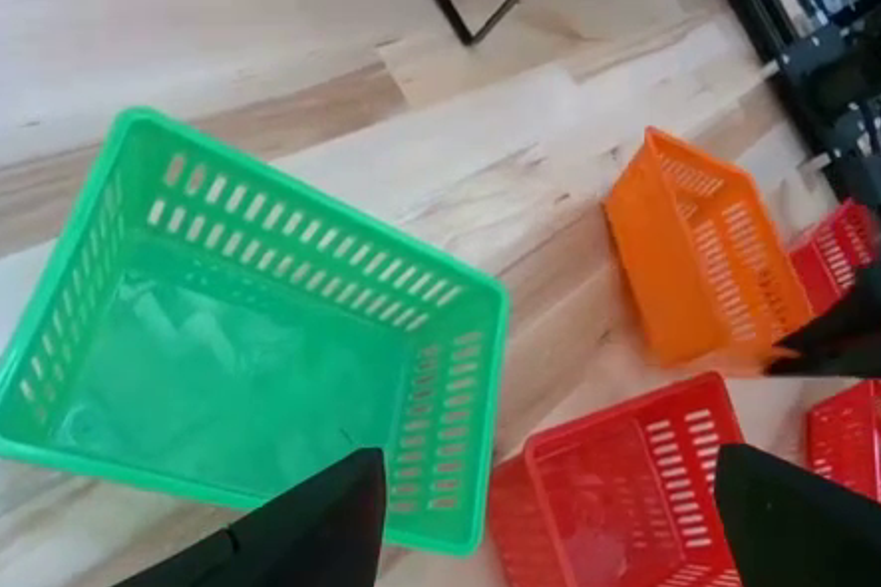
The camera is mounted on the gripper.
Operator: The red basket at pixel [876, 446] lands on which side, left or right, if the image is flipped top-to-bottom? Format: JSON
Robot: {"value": "right"}
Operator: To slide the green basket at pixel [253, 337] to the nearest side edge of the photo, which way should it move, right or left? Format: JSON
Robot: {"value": "left"}
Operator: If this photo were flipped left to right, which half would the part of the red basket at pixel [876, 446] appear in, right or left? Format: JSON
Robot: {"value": "left"}
